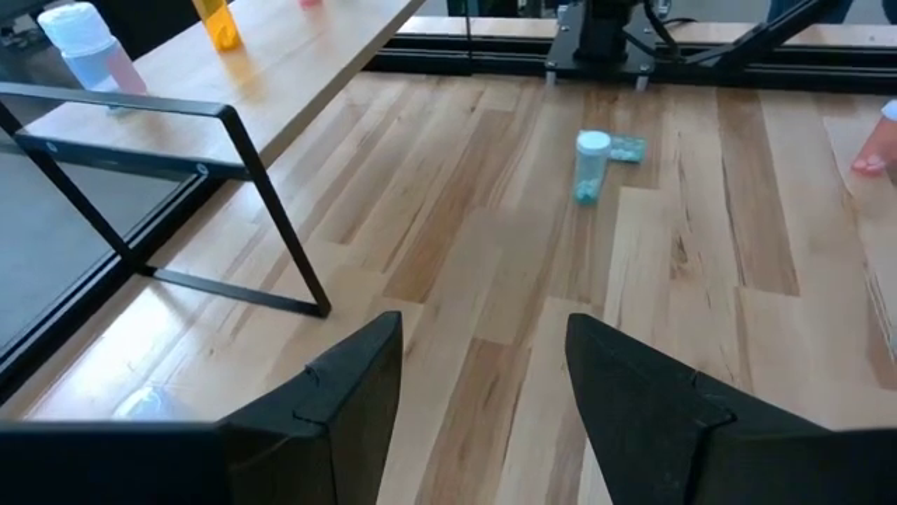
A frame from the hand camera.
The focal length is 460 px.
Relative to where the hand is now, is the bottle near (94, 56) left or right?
Left, judging by the image.

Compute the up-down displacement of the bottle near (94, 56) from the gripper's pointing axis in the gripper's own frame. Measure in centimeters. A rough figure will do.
Roughly 8 cm up.

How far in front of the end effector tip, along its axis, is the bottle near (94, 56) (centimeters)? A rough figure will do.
21 cm more.

